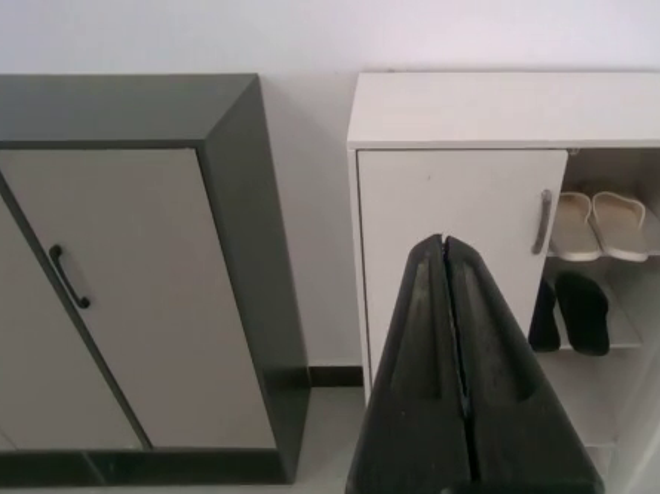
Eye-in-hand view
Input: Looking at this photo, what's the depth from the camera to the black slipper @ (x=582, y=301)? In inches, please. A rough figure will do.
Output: 37
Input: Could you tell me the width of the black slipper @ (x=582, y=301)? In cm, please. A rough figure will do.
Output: 9
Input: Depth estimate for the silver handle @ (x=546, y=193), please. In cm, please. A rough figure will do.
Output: 60
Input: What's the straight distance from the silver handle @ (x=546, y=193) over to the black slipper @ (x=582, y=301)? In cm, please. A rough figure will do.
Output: 40
